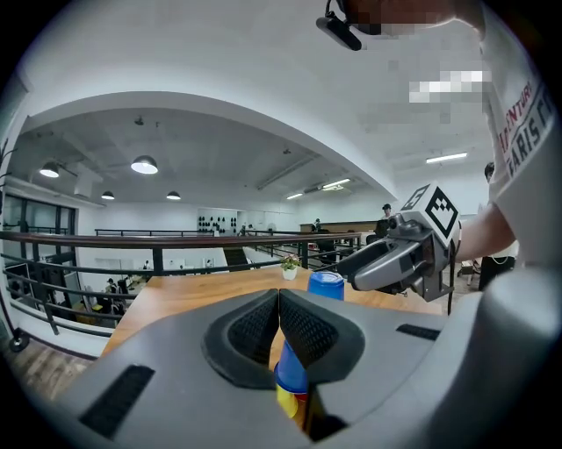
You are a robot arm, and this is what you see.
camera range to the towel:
not in this picture
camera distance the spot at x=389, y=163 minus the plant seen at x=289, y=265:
2.7 meters
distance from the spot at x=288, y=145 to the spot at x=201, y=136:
2.3 meters
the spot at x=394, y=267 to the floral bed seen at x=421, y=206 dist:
no floral bed in this image
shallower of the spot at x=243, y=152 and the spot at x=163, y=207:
the spot at x=243, y=152
